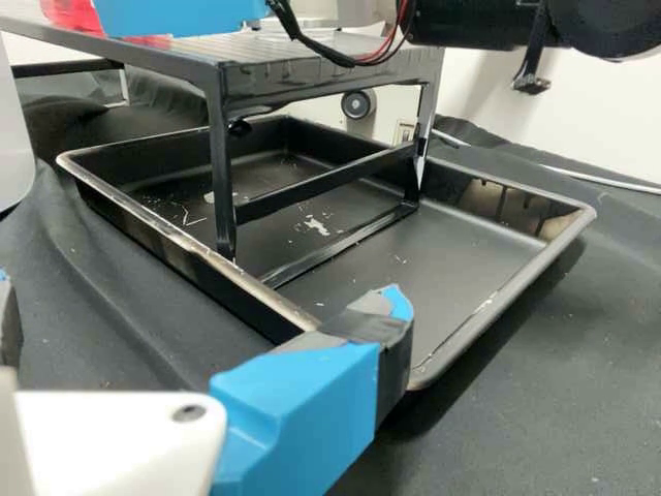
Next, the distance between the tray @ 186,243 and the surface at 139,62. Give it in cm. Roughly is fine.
The actual distance between the tray @ 186,243 and the surface at 139,62 is close to 11cm.
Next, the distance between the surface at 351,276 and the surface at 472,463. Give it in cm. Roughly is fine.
The actual distance between the surface at 351,276 and the surface at 472,463 is close to 15cm.
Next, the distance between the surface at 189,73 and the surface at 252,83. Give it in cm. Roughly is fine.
The actual distance between the surface at 189,73 and the surface at 252,83 is close to 3cm.
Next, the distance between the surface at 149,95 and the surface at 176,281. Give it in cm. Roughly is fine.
The actual distance between the surface at 149,95 and the surface at 176,281 is close to 49cm.
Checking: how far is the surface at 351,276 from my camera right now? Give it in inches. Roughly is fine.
Measured from the camera, the surface at 351,276 is 13in away.
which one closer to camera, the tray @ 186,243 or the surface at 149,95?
In this photo, of the tray @ 186,243 and the surface at 149,95, the one closer to the camera is the tray @ 186,243.
